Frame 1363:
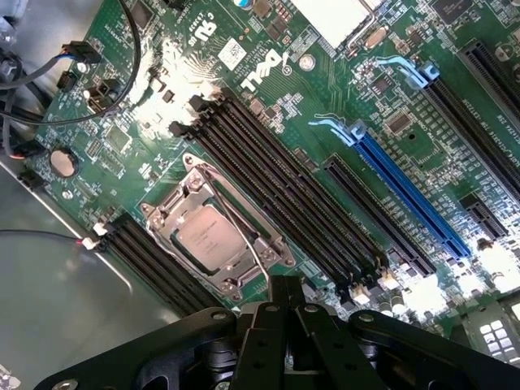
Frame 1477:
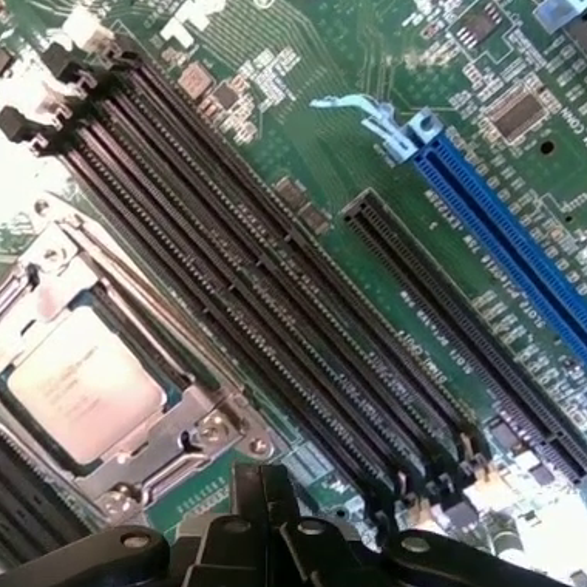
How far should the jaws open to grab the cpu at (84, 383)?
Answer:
The cpu at (84, 383): about 0.039 m.
